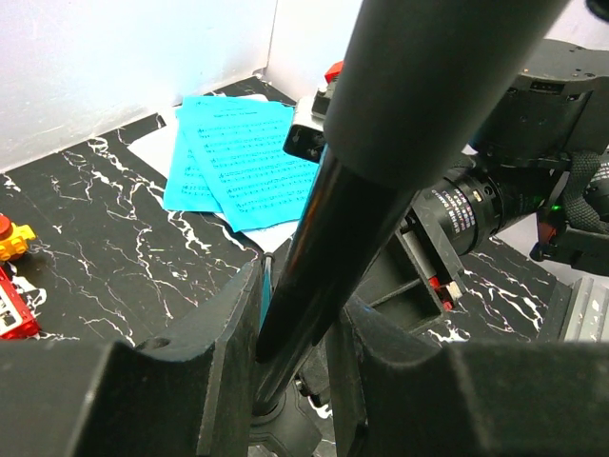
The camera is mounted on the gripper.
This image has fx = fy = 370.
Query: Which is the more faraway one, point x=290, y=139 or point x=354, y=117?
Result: point x=290, y=139
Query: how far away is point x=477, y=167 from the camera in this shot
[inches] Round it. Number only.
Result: 9
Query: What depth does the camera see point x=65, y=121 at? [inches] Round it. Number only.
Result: 21
